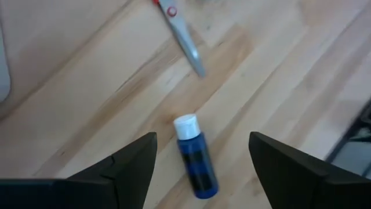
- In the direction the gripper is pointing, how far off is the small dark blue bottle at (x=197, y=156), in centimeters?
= 8.1
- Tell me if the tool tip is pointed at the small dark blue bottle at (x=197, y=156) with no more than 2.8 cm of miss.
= no
